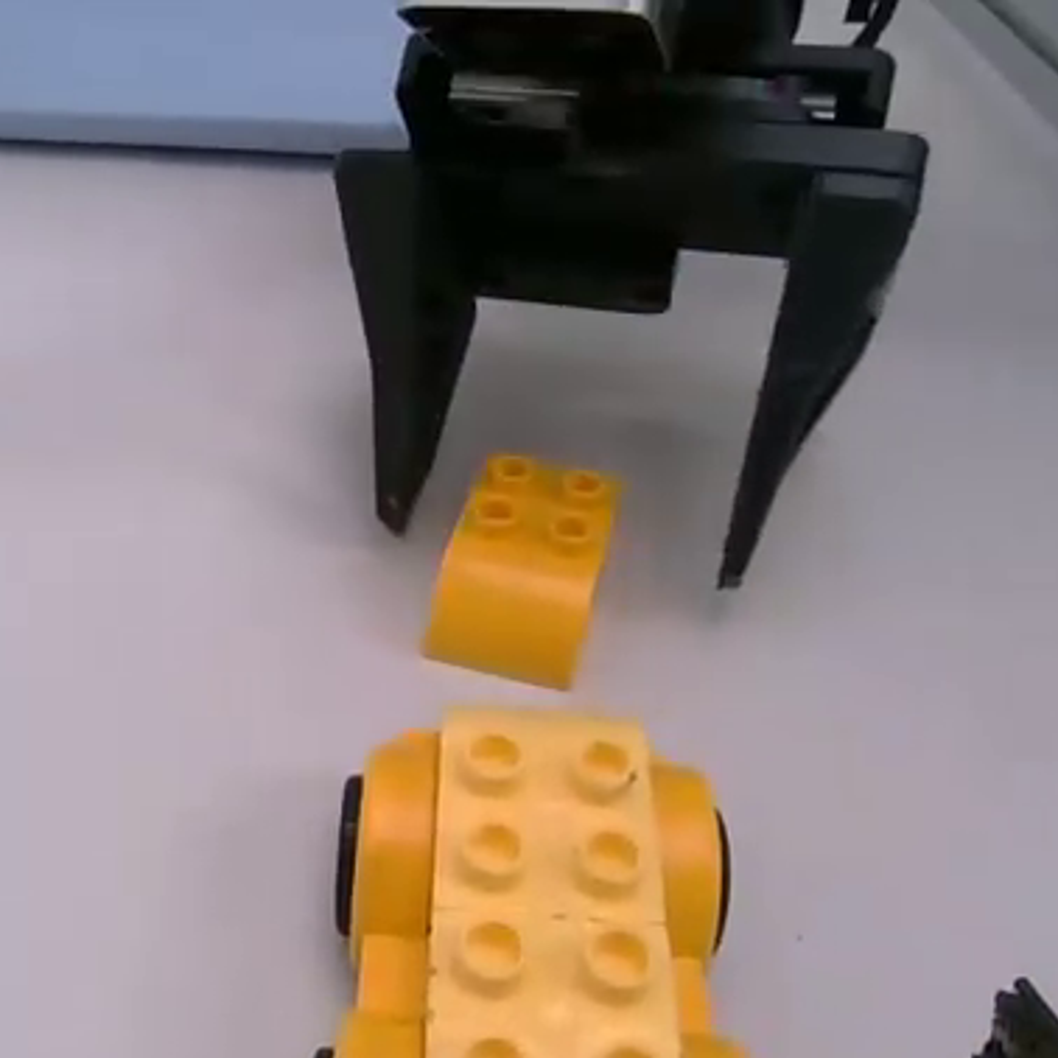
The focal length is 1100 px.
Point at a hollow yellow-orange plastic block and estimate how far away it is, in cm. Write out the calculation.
Position in the image: (533, 533)
Endpoints: (448, 549), (594, 586)
Size in the image = √((594 - 448)² + (586 - 549)²) = 151 px
True size ≈ 3.1 cm
Depth = focal length × true size / size in the image = 1100 × 3.1 / 151 = 22.6 cm
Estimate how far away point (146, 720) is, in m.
0.218
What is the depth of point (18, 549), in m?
0.251
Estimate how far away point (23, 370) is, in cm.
30.2
